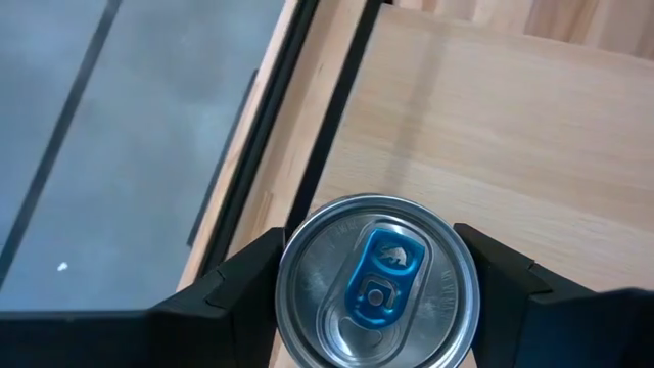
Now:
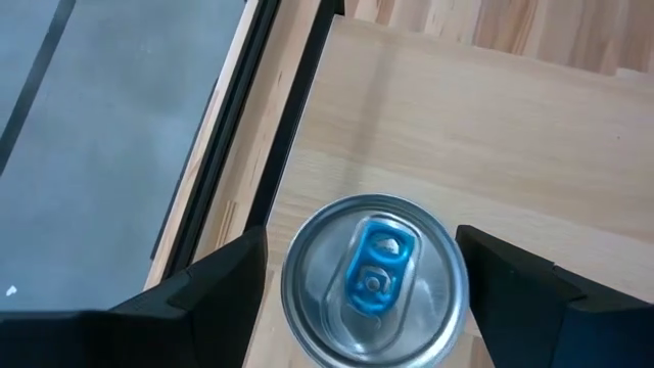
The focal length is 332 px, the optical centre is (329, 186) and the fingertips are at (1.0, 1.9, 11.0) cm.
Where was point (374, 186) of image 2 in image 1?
[417, 182]
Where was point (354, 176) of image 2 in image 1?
[397, 171]
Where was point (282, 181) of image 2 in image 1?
[324, 174]
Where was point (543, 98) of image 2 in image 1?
[599, 91]
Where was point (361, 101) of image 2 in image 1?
[407, 94]
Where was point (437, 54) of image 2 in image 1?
[491, 43]
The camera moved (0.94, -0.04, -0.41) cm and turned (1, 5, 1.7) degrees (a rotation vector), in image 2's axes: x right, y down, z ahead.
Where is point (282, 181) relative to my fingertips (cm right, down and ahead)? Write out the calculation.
Same point in image 1: (324, 174)
Lens distortion: small
Corrected for the turn = (324, 174) rotated by (-1, -5, -1.7) degrees = (295, 180)
Shift in x = 295 - 282 = 13 px
Pixels from centre = 295 - 329 = -34 px
Depth = (focal length × move right - pixels from centre × move ahead) / shift = (332 × 0.94 - (-34) × (-0.41)) / 13 = (312.08 - 13.94) / 13 = 298.14 / 13 = 22.9 cm
Right of the camera = (x - centre x) × depth / focal length = (282 - 329) × 22.9 / 332 = -3.2 cm
Down from the camera = (y - centre y) × depth / focal length = (181 - 186) × 22.9 / 332 = -0.3 cm
From the fingertips = (right, down, depth) - fingertips = (-3.2, -0.3, 22.9) - (1.0, 1.9, 11.0) = (-4.2, -2.2, 11.9) cm
Would closing now pinch that exact spot? no
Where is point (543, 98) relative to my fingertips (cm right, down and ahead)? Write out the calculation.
Same point in image 1: (599, 91)
Lens distortion: small
Corrected for the turn = (599, 91) rotated by (-1, -5, -1.7) degrees = (550, 96)
Shift in x = 550 - 543 = 7 px, too small to triangulate
Depth by eye ≈ 23.6 cm
Right of the camera ≈ 15.4 cm
Down from the camera ≈ -6.3 cm
From the fingertips = (right, down, depth) - fingertips = (15.4, -6.3, 23.6) - (1.0, 1.9, 11.0) = (14.4, -8.2, 12.6) cm
Would closing now pinch that exact spot? no
